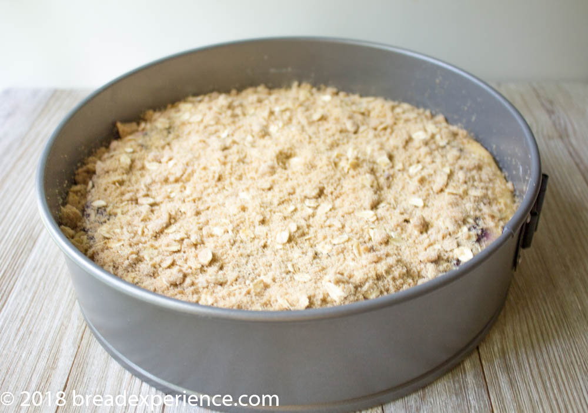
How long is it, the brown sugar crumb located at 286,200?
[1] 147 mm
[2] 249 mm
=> 2
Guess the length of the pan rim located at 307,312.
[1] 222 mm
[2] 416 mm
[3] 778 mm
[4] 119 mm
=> 1
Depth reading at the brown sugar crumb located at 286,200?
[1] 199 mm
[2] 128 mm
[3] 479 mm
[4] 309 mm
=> 3
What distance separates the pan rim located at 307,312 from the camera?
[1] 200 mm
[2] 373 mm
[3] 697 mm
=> 2
